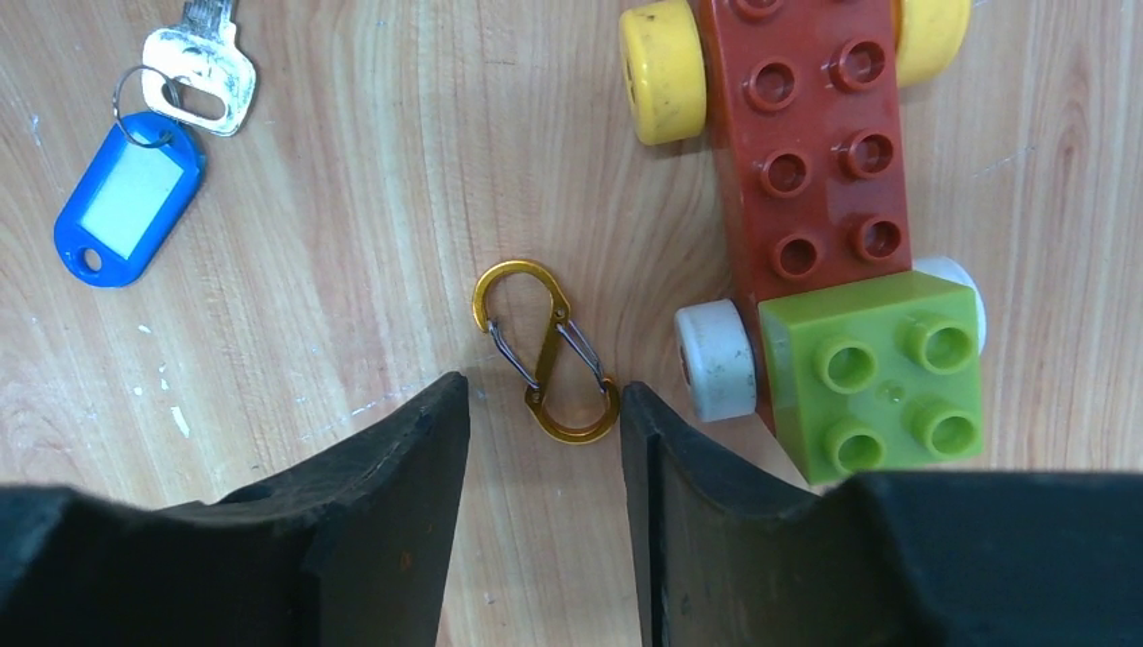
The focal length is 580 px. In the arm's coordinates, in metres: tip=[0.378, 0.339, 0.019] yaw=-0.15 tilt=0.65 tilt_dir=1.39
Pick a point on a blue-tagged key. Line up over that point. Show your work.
Blue-tagged key: at (140, 181)
Where the gripper would land: (542, 387)
Offset right in the picture ≈ -0.096 m
Offset up in the picture ≈ 0.053 m
Picture right, in the arm's axes = (cos(yaw), sin(yaw)) = (cos(-0.15), sin(-0.15)) = (0.989, -0.149)
Picture up, in the arm's axes = (-sin(yaw), cos(yaw)) = (0.149, 0.989)
Move = offset right * picture right + offset up * picture up = -0.096 * (0.989, -0.149) + 0.053 * (0.149, 0.989) = (-0.087, 0.067) m
Target = tip + move = (0.378, 0.339) + (-0.087, 0.067) = (0.291, 0.406) m
Distance to move = sqrt((-0.087)^2 + 0.067^2) = 0.110 m
Lined up before the move (within 0.02 m)? 0.110 >= 0.02, so no
